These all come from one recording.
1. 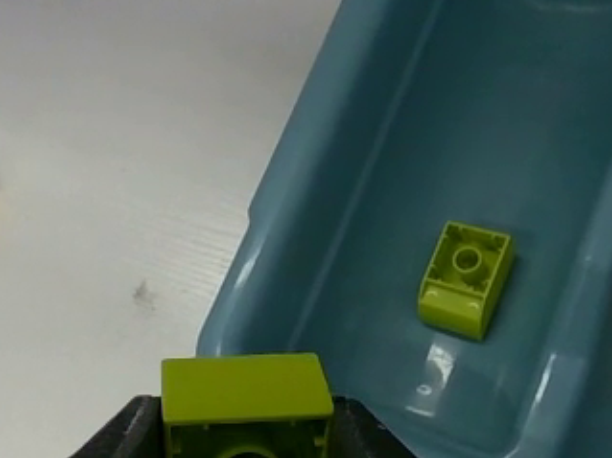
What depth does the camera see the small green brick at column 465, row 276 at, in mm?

Its depth is about 358 mm.

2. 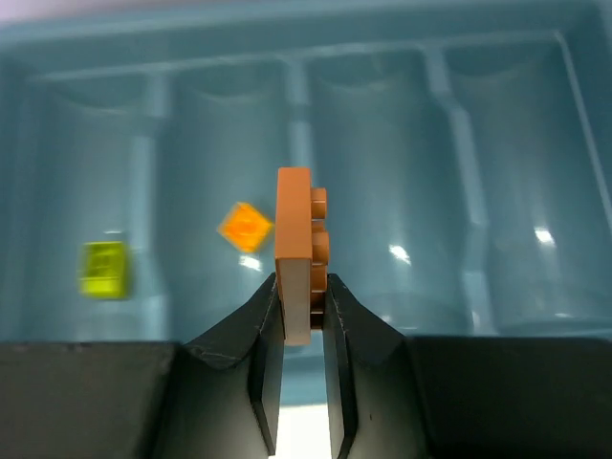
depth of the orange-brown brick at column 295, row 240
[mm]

It's 100 mm away.

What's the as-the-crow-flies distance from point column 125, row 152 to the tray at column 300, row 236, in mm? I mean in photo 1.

My estimate is 198 mm.

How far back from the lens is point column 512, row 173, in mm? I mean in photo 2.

About 329 mm from the camera.

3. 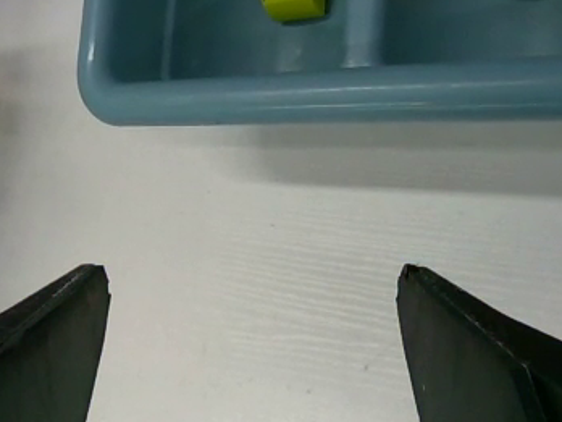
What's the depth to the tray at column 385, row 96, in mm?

Close to 227 mm.

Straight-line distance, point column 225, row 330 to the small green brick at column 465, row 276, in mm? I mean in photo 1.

approx 119 mm

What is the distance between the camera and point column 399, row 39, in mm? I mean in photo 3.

The camera is 282 mm from point column 399, row 39.

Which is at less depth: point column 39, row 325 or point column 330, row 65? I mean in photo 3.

Point column 39, row 325 is nearer the lens.

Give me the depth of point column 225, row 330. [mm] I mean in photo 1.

Close to 310 mm.

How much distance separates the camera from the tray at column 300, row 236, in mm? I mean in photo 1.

Depth: 331 mm.

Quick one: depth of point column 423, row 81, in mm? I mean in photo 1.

It's about 387 mm away.

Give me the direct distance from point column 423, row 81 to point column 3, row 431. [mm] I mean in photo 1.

Estimated: 311 mm.

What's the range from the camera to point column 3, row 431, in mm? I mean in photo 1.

Maybe 432 mm.

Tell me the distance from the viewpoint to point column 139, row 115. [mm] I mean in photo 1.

Roughly 493 mm.

